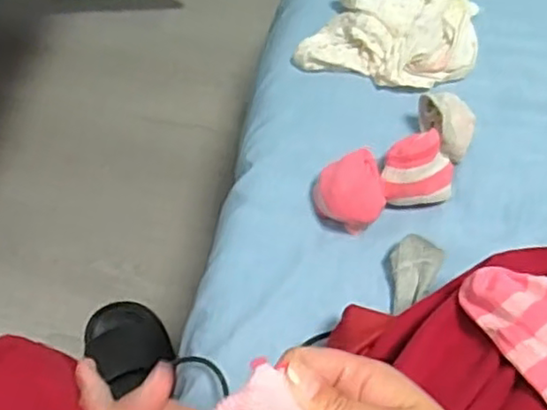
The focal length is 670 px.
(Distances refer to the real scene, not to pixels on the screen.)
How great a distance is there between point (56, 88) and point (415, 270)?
87.9 centimetres

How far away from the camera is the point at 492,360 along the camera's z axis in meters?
0.44

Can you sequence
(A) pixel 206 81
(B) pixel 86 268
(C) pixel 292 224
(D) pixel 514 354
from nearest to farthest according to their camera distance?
1. (D) pixel 514 354
2. (C) pixel 292 224
3. (B) pixel 86 268
4. (A) pixel 206 81

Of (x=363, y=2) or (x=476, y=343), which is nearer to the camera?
(x=476, y=343)

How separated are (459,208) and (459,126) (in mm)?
80

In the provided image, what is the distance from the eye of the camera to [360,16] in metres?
0.70

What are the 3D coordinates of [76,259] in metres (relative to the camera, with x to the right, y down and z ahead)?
(-0.317, 0.088, 1.127)

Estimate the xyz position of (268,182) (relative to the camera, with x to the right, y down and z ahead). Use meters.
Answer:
(-0.005, -0.023, 0.676)

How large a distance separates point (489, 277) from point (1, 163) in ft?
3.27

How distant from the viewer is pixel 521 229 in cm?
60.5

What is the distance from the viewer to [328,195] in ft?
2.04

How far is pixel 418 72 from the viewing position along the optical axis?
68.7 cm

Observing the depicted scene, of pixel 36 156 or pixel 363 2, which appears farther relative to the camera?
pixel 36 156

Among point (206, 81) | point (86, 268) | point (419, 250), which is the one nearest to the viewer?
point (419, 250)

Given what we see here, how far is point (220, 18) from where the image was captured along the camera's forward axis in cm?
131.5

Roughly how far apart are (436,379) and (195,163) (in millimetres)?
773

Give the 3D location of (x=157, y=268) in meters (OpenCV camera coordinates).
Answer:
(-0.186, 0.102, 1.111)

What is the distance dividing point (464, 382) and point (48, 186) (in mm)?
917

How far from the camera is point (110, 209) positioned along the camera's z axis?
115.8cm

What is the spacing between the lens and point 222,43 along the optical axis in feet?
4.19

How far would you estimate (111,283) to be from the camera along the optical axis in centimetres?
110.7

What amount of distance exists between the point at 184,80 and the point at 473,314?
2.951 ft
